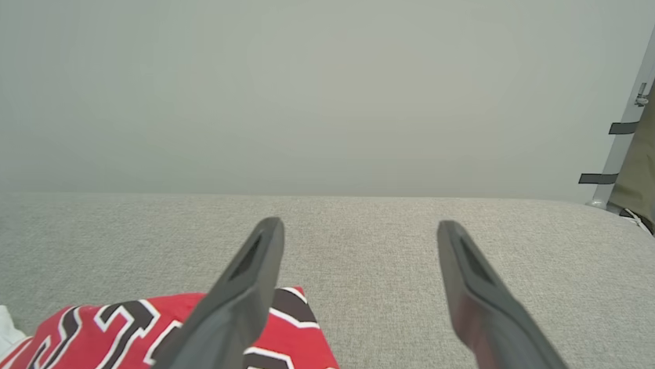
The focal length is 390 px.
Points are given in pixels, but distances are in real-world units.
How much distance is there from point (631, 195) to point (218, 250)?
0.799m

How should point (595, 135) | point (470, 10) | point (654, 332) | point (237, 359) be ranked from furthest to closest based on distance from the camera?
point (595, 135)
point (470, 10)
point (654, 332)
point (237, 359)

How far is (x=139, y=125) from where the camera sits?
2.227ft

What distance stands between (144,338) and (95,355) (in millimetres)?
21

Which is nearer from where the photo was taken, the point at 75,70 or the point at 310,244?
the point at 310,244

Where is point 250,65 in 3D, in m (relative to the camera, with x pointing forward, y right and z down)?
(0.611, -0.120, -0.186)

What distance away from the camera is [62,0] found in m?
0.590

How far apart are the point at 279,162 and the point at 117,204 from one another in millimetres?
297

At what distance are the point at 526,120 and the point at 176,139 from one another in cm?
59.3

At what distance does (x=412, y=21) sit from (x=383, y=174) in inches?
9.96

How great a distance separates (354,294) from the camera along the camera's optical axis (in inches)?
11.58

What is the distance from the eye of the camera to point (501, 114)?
0.613 metres

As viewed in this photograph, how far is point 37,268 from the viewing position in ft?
1.067

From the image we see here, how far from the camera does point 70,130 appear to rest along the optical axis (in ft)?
2.286

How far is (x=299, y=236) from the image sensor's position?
37.0 cm

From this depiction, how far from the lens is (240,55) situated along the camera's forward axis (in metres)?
0.605

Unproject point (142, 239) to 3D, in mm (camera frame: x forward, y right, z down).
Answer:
(365, -173, 52)

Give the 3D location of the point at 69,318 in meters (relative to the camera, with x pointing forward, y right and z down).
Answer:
(0.185, -0.123, 0.064)

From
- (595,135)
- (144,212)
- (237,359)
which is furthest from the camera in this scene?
(595,135)

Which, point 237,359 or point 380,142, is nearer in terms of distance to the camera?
point 237,359

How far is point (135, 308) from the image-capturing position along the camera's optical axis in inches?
7.08

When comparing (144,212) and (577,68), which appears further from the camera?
(577,68)

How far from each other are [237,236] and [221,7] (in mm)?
379
